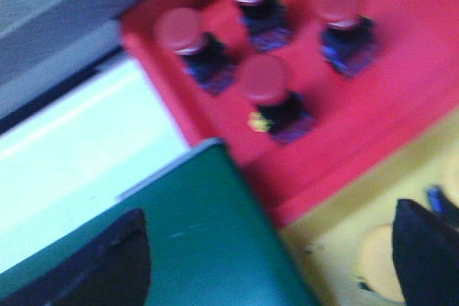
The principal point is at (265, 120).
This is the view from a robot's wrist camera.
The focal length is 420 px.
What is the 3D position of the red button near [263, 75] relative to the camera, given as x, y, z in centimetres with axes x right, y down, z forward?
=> [-0.2, -3.0, 28.1]
